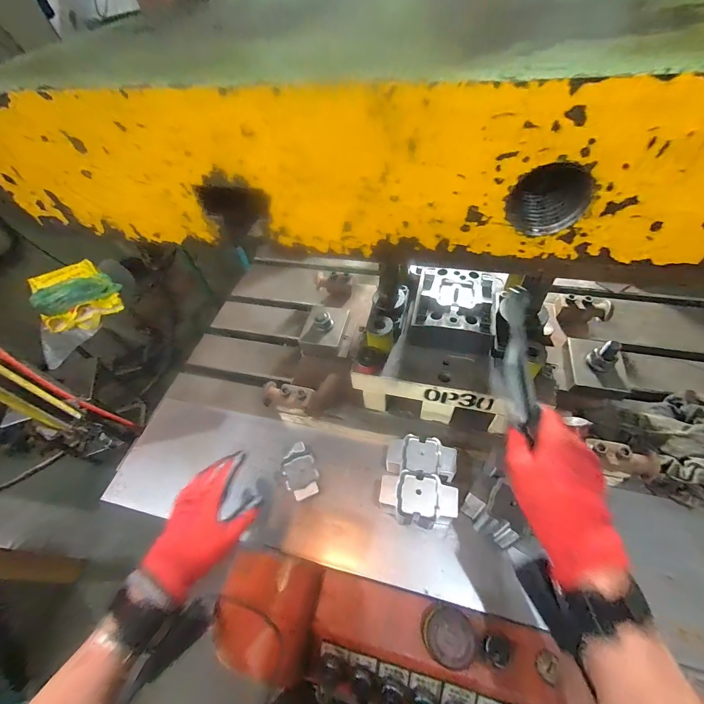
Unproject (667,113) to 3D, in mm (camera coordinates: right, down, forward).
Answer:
(103, -78, 108)

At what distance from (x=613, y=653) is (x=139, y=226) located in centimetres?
44.6

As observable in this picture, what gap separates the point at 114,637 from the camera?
12.34 inches

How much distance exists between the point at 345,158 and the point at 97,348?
5.740ft

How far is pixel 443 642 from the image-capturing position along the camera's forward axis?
397 millimetres

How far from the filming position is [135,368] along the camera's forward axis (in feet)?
5.504

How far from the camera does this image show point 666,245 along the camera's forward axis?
0.140 m

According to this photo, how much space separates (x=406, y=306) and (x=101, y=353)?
1541 mm

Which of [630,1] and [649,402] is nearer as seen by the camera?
[630,1]

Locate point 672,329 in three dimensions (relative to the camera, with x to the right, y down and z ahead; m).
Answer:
(0.648, -0.045, 0.670)

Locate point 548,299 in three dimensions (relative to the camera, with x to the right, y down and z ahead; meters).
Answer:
(0.415, -0.110, 0.700)

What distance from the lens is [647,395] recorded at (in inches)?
22.71

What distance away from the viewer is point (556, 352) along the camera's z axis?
62.0cm

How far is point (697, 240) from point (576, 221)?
46 mm

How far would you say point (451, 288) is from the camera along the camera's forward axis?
52.2 cm

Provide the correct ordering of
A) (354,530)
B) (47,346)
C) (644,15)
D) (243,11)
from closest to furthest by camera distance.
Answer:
(644,15) < (243,11) < (354,530) < (47,346)

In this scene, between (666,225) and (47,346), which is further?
(47,346)

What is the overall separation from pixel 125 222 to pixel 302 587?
462 mm

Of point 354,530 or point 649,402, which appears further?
point 649,402

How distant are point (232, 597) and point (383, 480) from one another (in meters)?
0.246

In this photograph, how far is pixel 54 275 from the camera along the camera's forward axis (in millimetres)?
1396

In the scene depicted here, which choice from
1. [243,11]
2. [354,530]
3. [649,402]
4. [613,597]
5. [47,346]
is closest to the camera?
[243,11]

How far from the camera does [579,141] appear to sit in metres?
0.119
